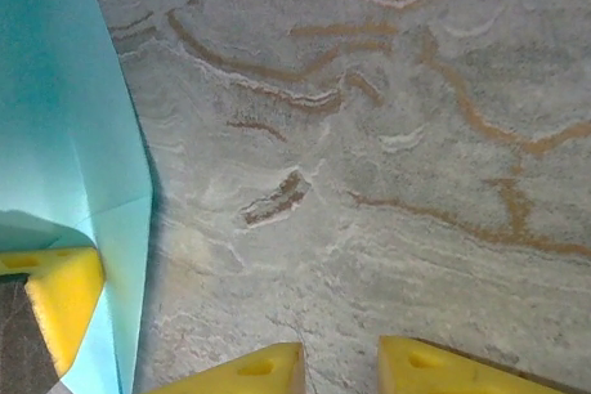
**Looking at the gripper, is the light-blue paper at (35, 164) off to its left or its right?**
left

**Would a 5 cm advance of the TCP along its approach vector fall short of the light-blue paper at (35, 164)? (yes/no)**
yes

